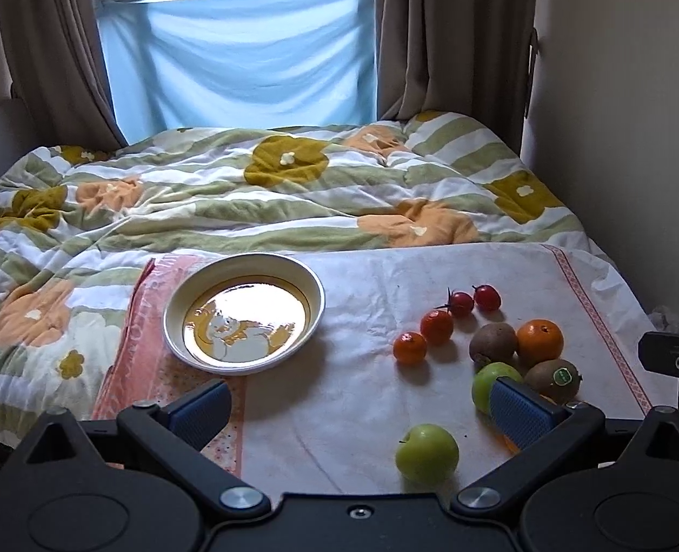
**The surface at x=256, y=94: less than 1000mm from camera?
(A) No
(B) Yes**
(A) No

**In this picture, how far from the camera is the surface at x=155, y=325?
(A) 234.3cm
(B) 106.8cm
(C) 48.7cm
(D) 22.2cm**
(C) 48.7cm

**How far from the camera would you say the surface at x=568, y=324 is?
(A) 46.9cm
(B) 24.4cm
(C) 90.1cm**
(A) 46.9cm

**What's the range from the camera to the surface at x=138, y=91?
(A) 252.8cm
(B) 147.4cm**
(B) 147.4cm

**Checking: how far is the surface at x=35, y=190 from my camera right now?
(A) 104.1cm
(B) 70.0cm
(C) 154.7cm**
(A) 104.1cm

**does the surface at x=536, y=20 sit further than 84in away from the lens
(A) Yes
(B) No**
(B) No

